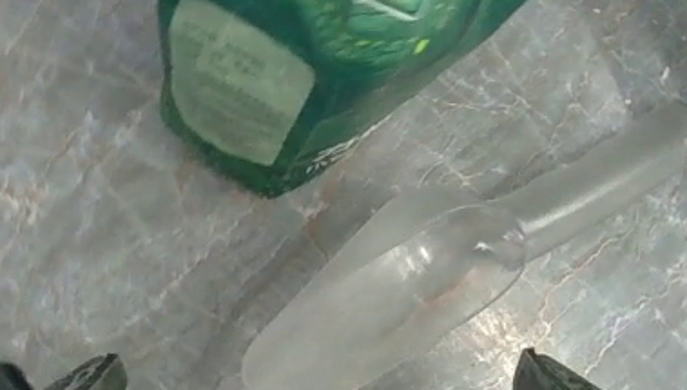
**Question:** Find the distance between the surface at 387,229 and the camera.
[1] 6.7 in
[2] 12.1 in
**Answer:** [2]

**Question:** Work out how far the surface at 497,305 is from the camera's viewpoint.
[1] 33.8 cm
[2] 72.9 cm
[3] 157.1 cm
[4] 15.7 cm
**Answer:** [1]

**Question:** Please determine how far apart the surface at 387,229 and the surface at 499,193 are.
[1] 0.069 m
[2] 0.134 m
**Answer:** [1]

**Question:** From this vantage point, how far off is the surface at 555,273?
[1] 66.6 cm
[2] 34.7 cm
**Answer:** [2]

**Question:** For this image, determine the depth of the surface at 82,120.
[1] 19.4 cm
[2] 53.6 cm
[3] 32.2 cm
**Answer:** [3]

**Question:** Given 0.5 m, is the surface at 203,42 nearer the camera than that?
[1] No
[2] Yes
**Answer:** [2]

